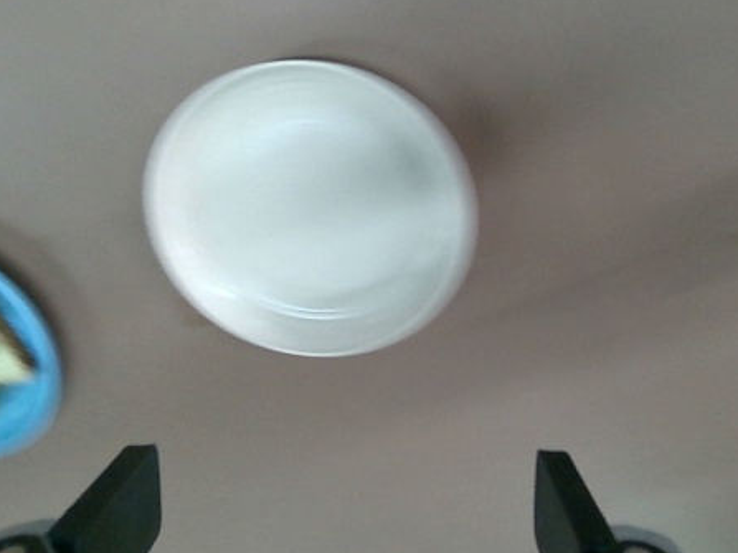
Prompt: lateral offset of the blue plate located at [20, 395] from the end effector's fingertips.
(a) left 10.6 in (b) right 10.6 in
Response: (a)

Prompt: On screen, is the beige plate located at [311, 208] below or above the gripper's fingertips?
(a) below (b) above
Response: (b)

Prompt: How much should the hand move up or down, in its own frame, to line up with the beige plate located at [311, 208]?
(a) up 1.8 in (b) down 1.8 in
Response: (a)

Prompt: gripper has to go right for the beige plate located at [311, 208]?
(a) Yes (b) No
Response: (b)

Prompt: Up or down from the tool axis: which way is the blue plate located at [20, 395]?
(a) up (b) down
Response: (b)

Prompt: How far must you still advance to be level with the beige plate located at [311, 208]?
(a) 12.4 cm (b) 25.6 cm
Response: (b)

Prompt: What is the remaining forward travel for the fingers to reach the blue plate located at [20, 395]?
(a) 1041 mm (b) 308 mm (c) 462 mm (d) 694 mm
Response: (b)

